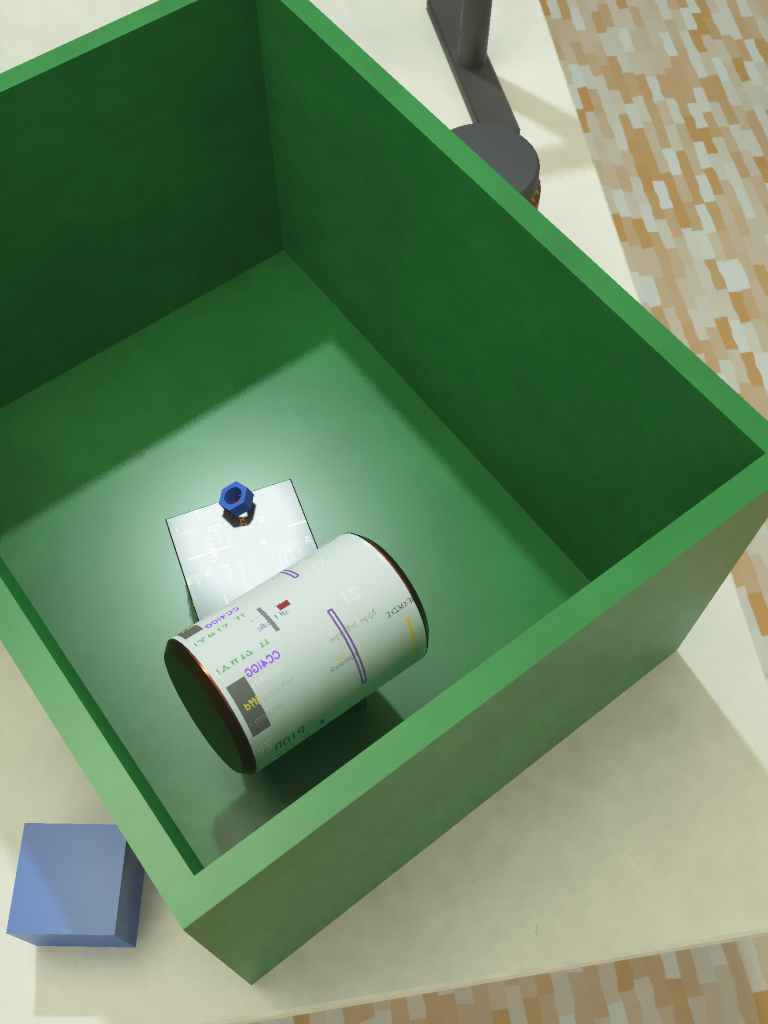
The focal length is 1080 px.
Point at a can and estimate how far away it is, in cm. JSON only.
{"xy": [297, 651], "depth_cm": 48.7}
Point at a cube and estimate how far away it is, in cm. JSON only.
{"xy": [76, 887], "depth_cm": 52.2}
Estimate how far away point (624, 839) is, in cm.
58.5
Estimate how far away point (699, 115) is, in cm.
190.0
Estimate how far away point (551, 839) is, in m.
0.584
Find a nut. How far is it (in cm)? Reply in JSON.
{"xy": [232, 494], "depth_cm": 60.2}
